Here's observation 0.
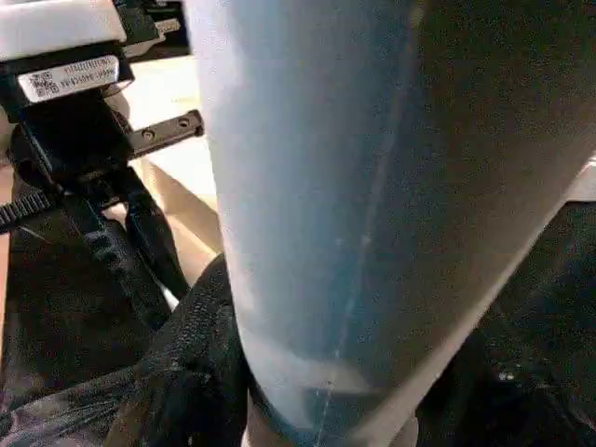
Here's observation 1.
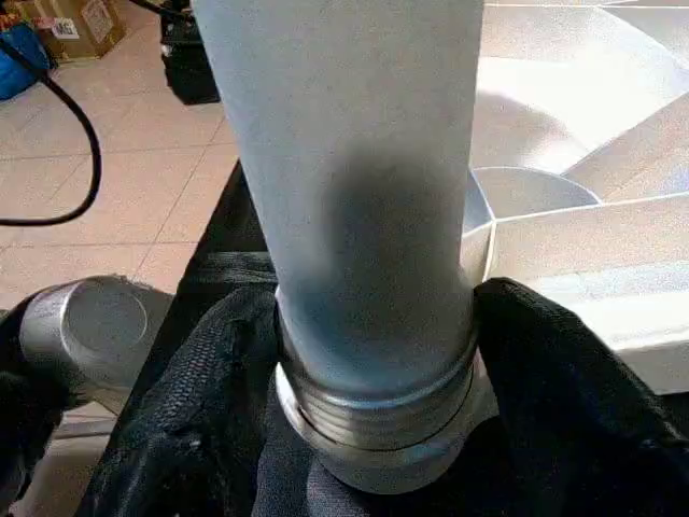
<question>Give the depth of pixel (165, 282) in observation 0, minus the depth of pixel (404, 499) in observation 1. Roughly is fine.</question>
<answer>4 inches.</answer>
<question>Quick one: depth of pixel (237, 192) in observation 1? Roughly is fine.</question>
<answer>9 inches.</answer>
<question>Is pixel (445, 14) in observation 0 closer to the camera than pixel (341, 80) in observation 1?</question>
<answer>Yes.</answer>
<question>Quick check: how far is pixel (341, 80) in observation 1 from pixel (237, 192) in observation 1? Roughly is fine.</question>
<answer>8 inches.</answer>
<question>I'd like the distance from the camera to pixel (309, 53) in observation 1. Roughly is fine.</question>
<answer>2 inches.</answer>
